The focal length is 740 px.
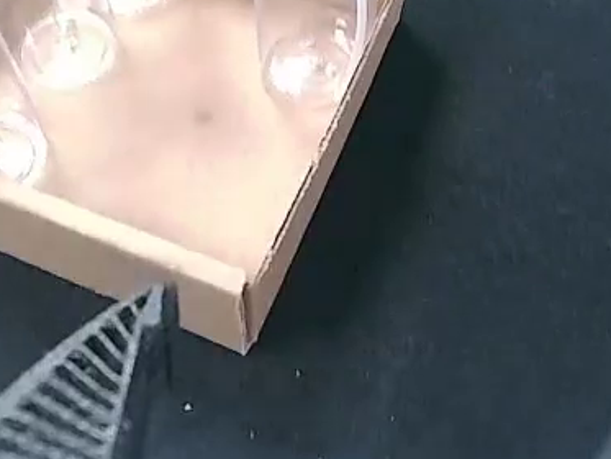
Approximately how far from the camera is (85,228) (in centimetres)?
19.1

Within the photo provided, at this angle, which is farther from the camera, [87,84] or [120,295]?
[87,84]

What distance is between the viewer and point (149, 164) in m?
0.261

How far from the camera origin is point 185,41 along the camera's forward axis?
0.285m

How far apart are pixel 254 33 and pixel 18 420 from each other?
22.1 cm

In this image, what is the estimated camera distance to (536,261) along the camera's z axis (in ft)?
0.813

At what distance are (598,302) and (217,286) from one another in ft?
0.417

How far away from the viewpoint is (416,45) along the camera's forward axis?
28.7 cm

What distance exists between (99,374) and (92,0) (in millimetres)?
208

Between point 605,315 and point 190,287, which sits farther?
point 605,315

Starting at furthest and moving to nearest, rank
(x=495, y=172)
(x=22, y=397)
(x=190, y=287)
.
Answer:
(x=495, y=172), (x=190, y=287), (x=22, y=397)

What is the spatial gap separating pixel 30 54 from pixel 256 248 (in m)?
0.117

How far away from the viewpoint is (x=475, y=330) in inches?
9.35

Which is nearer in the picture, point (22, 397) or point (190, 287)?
point (22, 397)

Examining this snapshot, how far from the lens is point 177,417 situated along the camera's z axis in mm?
224

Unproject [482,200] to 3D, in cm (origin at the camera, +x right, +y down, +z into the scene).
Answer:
(6.0, -1.0, 25.8)

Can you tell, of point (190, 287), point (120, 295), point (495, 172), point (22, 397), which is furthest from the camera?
point (495, 172)

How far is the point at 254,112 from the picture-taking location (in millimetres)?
271

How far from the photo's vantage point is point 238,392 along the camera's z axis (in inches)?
8.94

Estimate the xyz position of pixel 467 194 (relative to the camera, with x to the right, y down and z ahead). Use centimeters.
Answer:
(5.5, -1.2, 25.9)

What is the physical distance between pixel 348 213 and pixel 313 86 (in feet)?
0.164

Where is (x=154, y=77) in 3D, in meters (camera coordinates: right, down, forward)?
(-0.058, -0.058, 0.278)

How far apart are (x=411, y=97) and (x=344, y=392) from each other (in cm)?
11.3
